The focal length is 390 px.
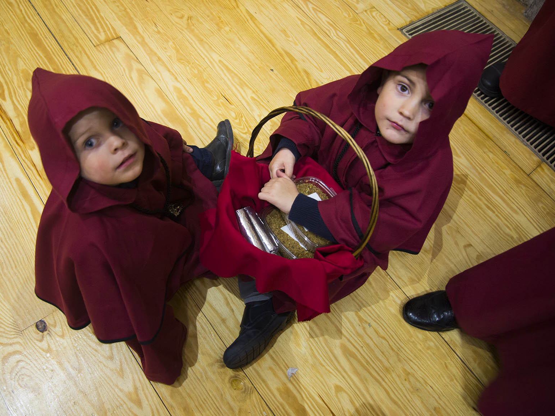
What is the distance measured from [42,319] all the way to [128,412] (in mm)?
335

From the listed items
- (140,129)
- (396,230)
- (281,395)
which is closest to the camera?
(140,129)

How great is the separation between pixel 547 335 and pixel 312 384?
55 centimetres

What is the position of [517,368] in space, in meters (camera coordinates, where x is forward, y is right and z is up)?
(0.87, 0.54, -0.36)

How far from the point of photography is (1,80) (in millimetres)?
1305

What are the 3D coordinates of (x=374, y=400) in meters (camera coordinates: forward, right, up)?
(1.00, 0.25, -0.50)

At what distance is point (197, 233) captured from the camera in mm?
959

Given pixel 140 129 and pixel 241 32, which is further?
pixel 241 32

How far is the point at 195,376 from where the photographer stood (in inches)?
39.6

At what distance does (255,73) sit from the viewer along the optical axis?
1387 millimetres

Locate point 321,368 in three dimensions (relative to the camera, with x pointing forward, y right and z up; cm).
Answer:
(103, 12, -42)

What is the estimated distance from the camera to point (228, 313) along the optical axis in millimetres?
1076

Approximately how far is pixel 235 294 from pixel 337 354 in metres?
0.32

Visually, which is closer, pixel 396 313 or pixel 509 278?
pixel 509 278

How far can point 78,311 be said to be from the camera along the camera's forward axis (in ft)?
2.78

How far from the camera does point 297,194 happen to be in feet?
2.88

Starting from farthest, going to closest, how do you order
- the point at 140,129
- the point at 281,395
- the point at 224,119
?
the point at 224,119 → the point at 281,395 → the point at 140,129

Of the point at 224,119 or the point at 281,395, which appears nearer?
the point at 281,395

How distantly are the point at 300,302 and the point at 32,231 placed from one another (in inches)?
31.6

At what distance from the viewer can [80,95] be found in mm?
585

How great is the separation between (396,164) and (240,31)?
3.05 ft

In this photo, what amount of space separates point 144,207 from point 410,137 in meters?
0.56

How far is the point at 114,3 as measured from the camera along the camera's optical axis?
1.47 metres
